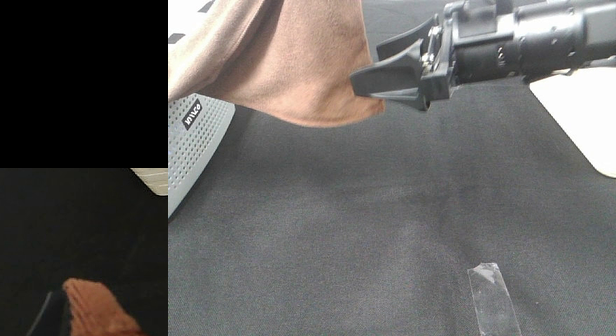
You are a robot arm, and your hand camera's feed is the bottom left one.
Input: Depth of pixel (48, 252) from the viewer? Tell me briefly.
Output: Relative to the camera, pixel (48, 252) sits at a depth of 87.8 centimeters.
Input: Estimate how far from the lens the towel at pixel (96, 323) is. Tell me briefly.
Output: Looking through the camera, the towel at pixel (96, 323) is about 9.8 centimeters away.
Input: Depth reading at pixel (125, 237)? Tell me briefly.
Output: Along the camera's viewing axis, pixel (125, 237) is 77.3 centimeters out.
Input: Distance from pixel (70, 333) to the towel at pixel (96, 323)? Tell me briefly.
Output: The actual distance between the towel at pixel (96, 323) and pixel (70, 333) is close to 0.6 centimeters.
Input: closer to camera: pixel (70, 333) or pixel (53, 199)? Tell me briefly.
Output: Depth-wise, of pixel (70, 333) and pixel (53, 199), the nearer is pixel (70, 333).
